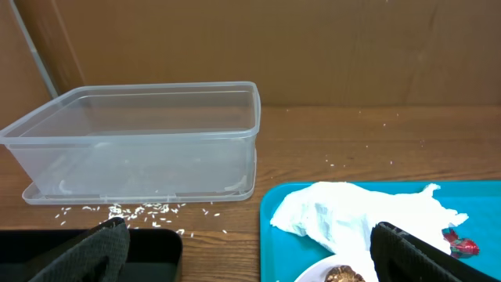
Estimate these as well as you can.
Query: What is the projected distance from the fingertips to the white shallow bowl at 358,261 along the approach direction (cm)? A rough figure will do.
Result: 9 cm or so.
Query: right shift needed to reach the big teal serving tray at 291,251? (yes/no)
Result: Yes
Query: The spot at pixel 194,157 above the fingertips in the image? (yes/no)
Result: Yes.
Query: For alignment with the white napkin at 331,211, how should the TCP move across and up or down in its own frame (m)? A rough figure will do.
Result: It's 0.08 m right and 0.11 m down in the gripper's frame.
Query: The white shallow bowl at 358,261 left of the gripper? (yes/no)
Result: No
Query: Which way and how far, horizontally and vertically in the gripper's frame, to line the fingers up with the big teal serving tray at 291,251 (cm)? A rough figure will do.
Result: Move 4 cm right and 15 cm down.
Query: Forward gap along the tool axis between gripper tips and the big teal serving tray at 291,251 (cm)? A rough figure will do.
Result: Approximately 12 cm.
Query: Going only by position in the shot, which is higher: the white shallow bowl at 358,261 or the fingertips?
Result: The fingertips are higher in the shot.
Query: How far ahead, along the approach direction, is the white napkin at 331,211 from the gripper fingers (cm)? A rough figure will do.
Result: The white napkin at 331,211: 13 cm.
